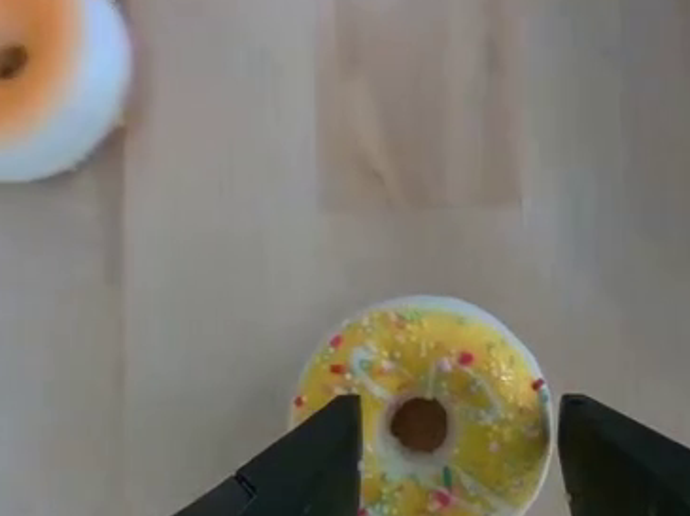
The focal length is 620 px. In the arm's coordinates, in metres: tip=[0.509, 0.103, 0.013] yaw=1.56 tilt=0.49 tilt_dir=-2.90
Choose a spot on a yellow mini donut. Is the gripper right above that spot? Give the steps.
Yellow mini donut: pixel (422, 426)
Going straight down, the gripper lands at: (475, 432)
Error right in the picture: about -0.010 m
Error up in the picture: about 0.001 m
Picture right, in the arm's axes = (cos(yaw), sin(yaw)) = (cos(1.56), sin(1.56)) = (0.011, 1.000)
Picture up, in the arm's axes = (-sin(yaw), cos(yaw)) = (-1.000, 0.011)
Move = error right * picture right + error up * picture up = -0.010 * (0.011, 1.000) + 0.001 * (-1.000, 0.011) = (-0.001, -0.010) m
New position = tip + move = (0.509, 0.103) + (-0.001, -0.010) = (0.508, 0.093) m
Length of the move = sqrt((-0.001)^2 + (-0.010)^2) = 0.010 m
Lined up (within 0.02 m)? 0.010 < 0.02, so yes
